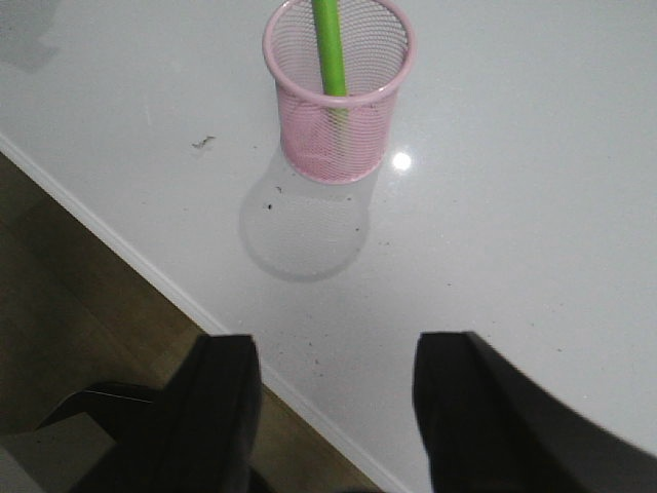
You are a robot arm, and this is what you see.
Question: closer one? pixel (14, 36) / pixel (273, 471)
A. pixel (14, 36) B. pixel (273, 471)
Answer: A.

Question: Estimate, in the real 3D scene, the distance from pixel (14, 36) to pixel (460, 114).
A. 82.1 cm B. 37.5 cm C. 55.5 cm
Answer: B.

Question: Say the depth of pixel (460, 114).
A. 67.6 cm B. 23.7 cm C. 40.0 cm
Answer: C.

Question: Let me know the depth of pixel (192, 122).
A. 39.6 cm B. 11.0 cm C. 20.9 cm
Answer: A.

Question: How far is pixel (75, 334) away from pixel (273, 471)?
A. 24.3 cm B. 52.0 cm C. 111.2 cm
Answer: B.

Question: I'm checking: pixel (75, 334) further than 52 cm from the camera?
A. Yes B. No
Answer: A.

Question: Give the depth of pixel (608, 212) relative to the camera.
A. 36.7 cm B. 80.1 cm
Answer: A.

